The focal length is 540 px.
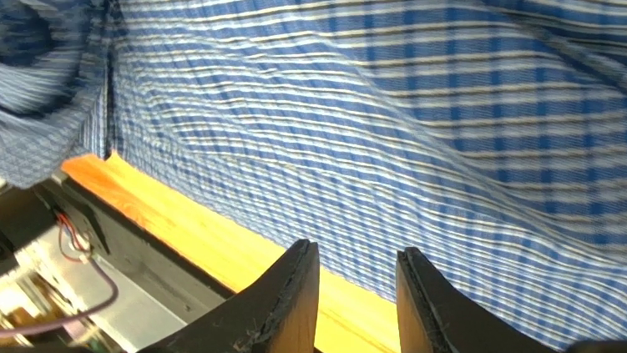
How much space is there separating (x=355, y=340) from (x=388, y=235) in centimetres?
14.4

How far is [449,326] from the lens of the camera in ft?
0.271

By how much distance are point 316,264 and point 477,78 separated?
0.063 meters

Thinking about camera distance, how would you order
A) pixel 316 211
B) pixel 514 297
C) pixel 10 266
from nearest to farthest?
pixel 514 297 < pixel 316 211 < pixel 10 266

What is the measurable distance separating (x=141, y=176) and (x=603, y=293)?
0.329 meters

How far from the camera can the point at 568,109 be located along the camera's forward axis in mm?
127

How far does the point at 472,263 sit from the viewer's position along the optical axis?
7.70 inches

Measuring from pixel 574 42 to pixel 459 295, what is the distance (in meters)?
0.072

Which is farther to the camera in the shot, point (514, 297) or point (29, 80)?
point (29, 80)

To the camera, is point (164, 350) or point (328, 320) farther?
point (328, 320)

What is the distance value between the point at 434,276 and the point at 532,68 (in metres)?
0.059

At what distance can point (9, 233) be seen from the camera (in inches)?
23.03

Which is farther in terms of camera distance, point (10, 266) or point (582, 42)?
point (10, 266)

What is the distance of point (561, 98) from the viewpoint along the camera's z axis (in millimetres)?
127

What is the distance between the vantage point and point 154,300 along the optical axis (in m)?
0.614

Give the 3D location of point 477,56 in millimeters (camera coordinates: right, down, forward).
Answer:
(42, -31, 135)

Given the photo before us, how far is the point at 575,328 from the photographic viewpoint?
0.186 meters

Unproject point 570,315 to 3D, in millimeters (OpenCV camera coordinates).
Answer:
(92, 50, 183)

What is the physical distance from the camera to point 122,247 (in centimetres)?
56.9

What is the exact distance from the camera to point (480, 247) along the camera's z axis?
18.7cm

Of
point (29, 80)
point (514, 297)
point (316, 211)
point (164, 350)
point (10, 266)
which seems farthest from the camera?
point (10, 266)

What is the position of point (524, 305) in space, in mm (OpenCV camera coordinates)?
(79, 49, 195)
